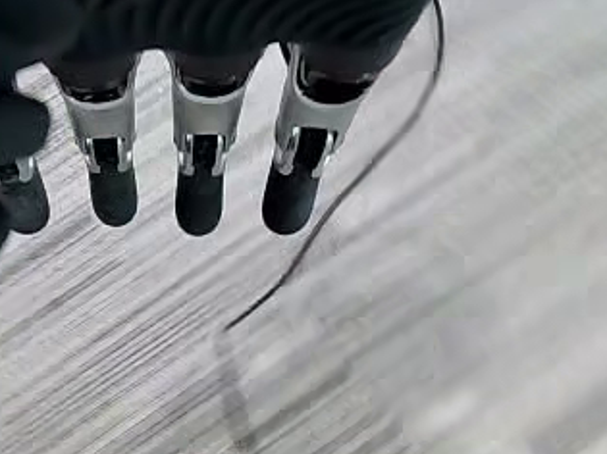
Let me know the depth of pixel (x=70, y=27).
2.8 inches
Can you tell if pixel (x=471, y=401) is more than 40 inches away from the camera?
no
Would you say pixel (x=521, y=335) sits under 50 inches away from the camera?
yes
how far is pixel (x=70, y=27) from pixel (x=471, y=401) in real life
22.7 inches
Depth-wise, which is further back, pixel (x=87, y=50) or pixel (x=326, y=252)?
pixel (x=326, y=252)
Estimate the real-world distance between pixel (x=326, y=252) and pixel (x=521, y=335).
7.5 inches
Measure pixel (x=561, y=227) to pixel (x=486, y=131), straight line.
4.7 inches
